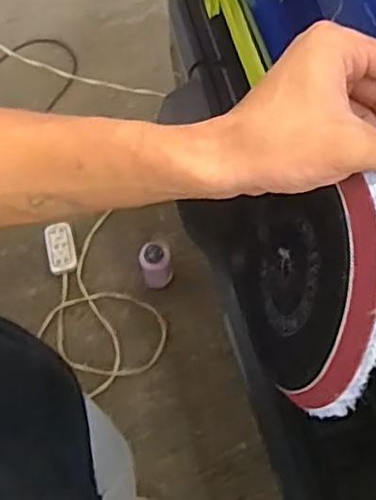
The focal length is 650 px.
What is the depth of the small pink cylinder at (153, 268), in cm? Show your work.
Edge pixels: (155, 241), (155, 290)
True size ~ 10.7 cm
Size in pixels = 290 - 241 = 49 px
Distance from the camera = focal length * true size / size in pixels = 650 * 10.7 / 49 = 141.9 cm
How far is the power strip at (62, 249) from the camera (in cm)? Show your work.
Edge pixels: (55, 223), (65, 274)
True size ~ 11.7 cm
Size in pixels = sqrt((65 - 55)**2 + (274 - 223)**2) = 52 px
Distance from the camera = focal length * true size / size in pixels = 650 * 11.7 / 52 = 146.2 cm
